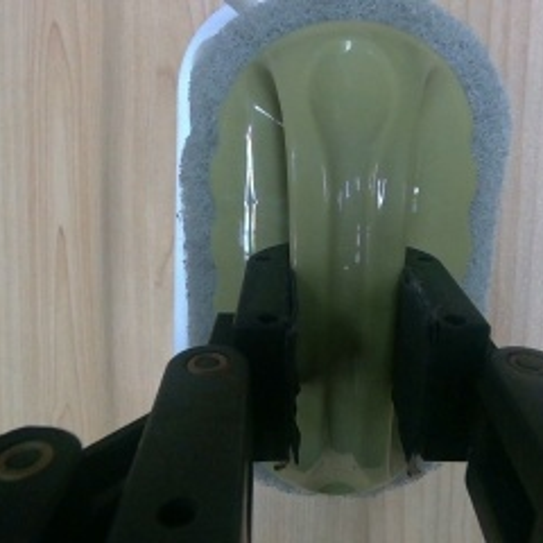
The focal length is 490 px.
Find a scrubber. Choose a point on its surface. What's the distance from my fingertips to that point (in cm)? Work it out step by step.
Where the fingertips would meet: at (336, 304), depth ≈ 11.4 cm
Scrubber: at (345, 148), depth ≈ 9.2 cm
Ahead = object depth − fingertip depth = 9.2 − 11.4 = -2.2 cm
Right of the fingertips ≈ 0.0 cm
Down from the fingertips ≈ -3.1 cm
Total distance = √(ahead² + right² + down²) = √((-2.2)² + 0.0² + (-3.1)²) = 3.8 cm
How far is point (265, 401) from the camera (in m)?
0.08
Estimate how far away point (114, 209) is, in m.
0.23
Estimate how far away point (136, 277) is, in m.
0.23
